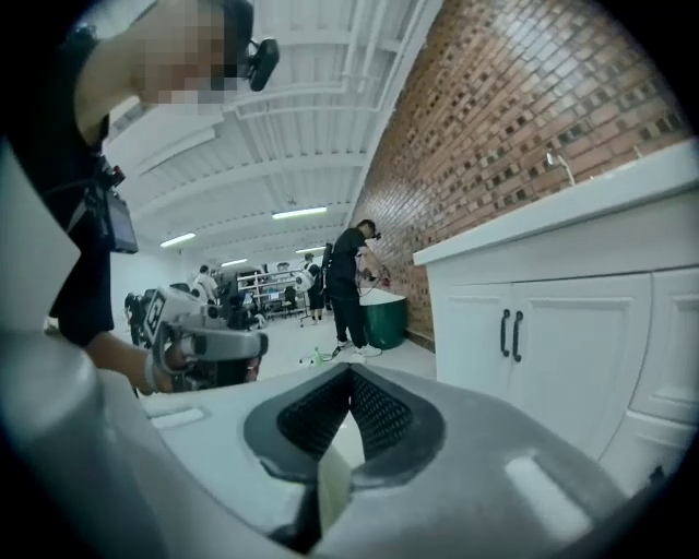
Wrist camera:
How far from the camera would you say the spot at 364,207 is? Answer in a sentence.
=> The estimated depth of the spot at 364,207 from the camera is 2.89 meters.
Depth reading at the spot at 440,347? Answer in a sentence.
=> In this image, the depth of the spot at 440,347 is roughly 0.59 meters.
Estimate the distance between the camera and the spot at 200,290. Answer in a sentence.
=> From the viewpoint of this photo, the spot at 200,290 is 2.45 meters away.
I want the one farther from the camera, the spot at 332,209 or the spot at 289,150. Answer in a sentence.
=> Of the spot at 332,209 and the spot at 289,150, the one farther from the camera is the spot at 332,209.
